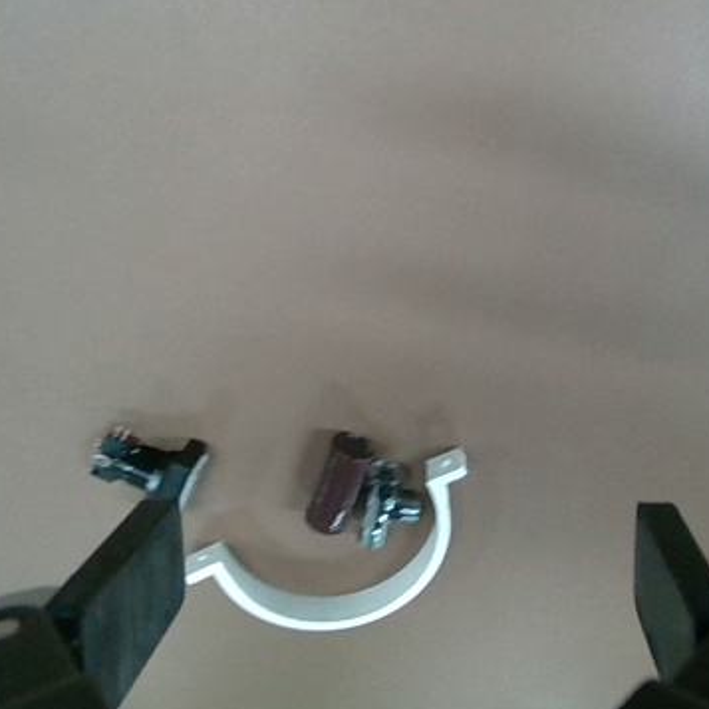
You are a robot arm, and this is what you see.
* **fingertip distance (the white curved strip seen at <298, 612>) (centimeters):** 43
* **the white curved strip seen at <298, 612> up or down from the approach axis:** down
